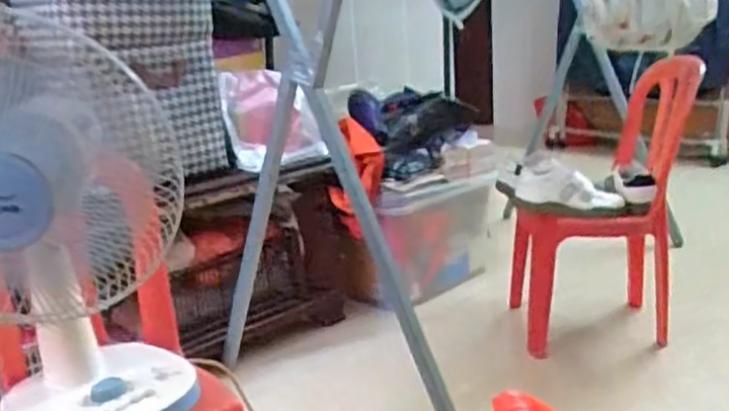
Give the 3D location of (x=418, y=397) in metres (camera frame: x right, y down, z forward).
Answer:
(0.113, 0.403, 1.465)

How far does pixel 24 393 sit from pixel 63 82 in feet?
2.26

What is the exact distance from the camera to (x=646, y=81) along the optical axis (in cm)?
169.2

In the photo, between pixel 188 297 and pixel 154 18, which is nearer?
pixel 154 18

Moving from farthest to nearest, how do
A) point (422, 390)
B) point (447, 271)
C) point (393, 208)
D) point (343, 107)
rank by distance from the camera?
point (343, 107)
point (447, 271)
point (393, 208)
point (422, 390)

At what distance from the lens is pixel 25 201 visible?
692 mm

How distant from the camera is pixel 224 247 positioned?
5.467 feet

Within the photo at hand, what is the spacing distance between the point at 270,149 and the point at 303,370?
505 mm

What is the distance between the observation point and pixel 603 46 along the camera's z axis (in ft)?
6.51

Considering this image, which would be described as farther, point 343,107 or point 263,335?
point 343,107

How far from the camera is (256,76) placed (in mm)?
1578

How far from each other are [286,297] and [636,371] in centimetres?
84.9

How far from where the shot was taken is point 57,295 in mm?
836

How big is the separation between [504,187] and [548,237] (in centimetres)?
15.0

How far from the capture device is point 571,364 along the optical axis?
161.5 cm

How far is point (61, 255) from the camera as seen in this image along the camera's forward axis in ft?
2.60

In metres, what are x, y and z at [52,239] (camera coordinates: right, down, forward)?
(-0.344, 0.038, 0.772)

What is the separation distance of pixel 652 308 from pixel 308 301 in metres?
0.86

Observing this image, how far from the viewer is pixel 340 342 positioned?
1745 mm

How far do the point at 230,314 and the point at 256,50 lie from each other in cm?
62.8

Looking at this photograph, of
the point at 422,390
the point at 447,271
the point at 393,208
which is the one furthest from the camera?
the point at 447,271

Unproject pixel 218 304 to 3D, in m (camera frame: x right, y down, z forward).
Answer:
(-0.333, 0.227, 1.596)

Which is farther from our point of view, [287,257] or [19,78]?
[287,257]
